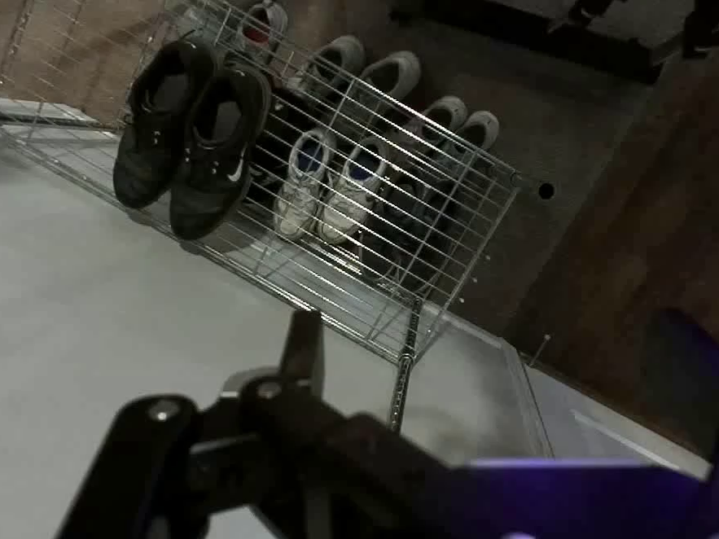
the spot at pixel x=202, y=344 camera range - 88.4 centimetres
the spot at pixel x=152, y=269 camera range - 104.3 centimetres
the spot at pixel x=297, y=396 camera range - 11.5 centimetres
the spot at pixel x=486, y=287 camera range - 174.4 centimetres
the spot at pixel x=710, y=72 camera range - 152.9 centimetres
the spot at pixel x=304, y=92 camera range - 141.8 centimetres
